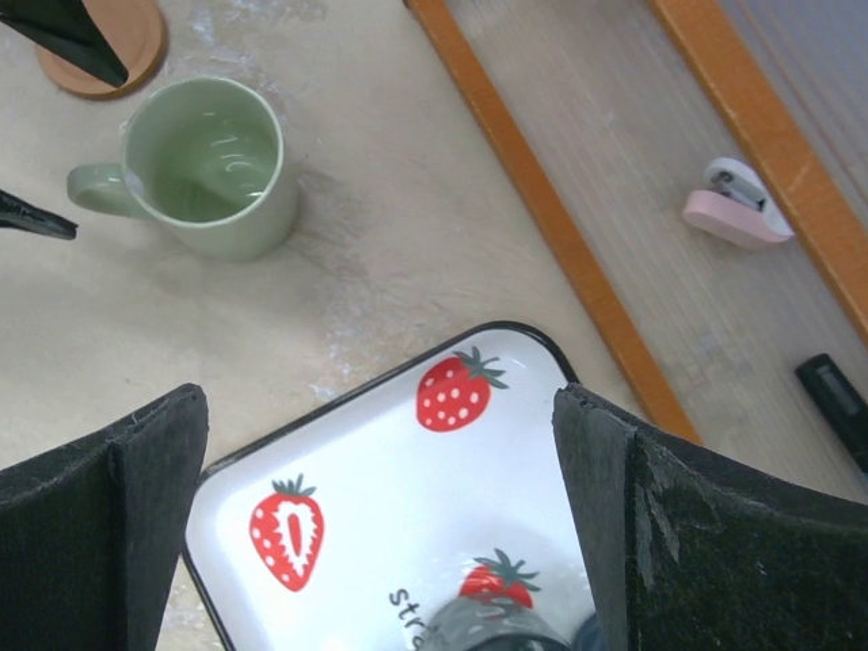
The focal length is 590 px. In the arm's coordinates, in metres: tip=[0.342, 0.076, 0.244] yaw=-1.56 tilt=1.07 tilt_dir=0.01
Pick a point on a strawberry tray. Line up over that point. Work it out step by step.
Strawberry tray: pixel (385, 509)
Going straight down, the gripper lands at: (385, 422)
Gap right in the image ≈ -0.001 m
Gap up in the image ≈ -0.054 m
Image right, in the arm's axes = (cos(yaw), sin(yaw)) = (cos(-1.56), sin(-1.56)) = (0.011, -1.000)
Image up, in the arm's axes = (-sin(yaw), cos(yaw)) = (1.000, 0.011)
Move = gap right × image right + gap up × image up = -0.001 × (0.011, -1.000) + (-0.054) × (1.000, 0.011) = (-0.054, 0.000) m
Goal = tip + move = (0.342, 0.076) + (-0.054, 0.000) = (0.288, 0.076) m
Distance to move = √((-0.054)² + 0.000²) = 0.054 m
Already lined up (within 0.02 m)? 0.054 ≥ 0.02, so no
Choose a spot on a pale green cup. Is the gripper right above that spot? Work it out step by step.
Pale green cup: pixel (201, 176)
Going straight down, the gripper lands at: (385, 422)
Gap right in the image ≈ -0.116 m
Gap up in the image ≈ 0.154 m
Image right, in the arm's axes = (cos(yaw), sin(yaw)) = (cos(-1.56), sin(-1.56)) = (0.011, -1.000)
Image up, in the arm's axes = (-sin(yaw), cos(yaw)) = (1.000, 0.011)
Move = gap right × image right + gap up × image up = -0.116 × (0.011, -1.000) + 0.154 × (1.000, 0.011) = (0.153, 0.118) m
Goal = tip + move = (0.342, 0.076) + (0.153, 0.118) = (0.495, 0.194) m
Distance to move = √(0.153² + 0.118²) = 0.193 m
Lined up (within 0.02 m)? 0.193 ≥ 0.02, so no
